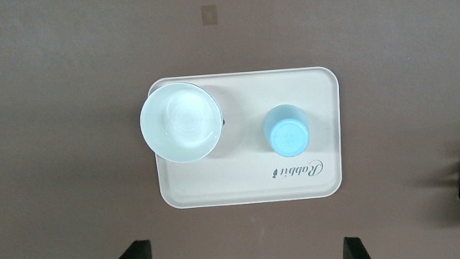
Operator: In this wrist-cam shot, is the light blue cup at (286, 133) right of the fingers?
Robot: Yes
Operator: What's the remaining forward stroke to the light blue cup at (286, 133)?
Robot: Around 28.8 cm
